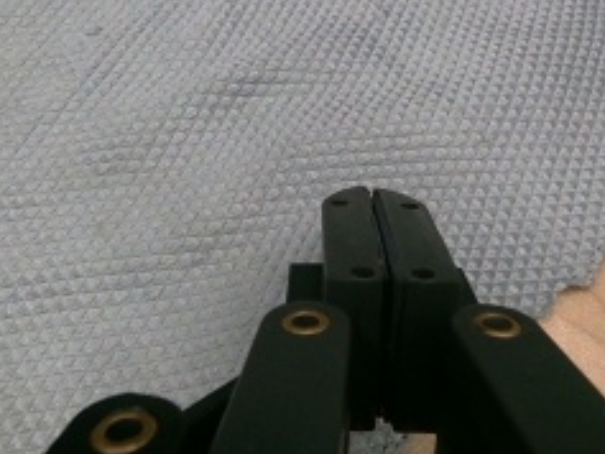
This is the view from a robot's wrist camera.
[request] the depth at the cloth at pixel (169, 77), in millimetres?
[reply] about 152 millimetres
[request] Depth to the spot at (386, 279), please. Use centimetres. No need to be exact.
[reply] about 8 centimetres
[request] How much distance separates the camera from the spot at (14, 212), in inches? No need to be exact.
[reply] about 5 inches
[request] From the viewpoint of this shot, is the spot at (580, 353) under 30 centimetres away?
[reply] yes
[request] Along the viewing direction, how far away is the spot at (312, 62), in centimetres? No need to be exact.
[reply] about 15 centimetres
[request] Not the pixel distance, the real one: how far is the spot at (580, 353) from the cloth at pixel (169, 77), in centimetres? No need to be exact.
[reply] about 12 centimetres
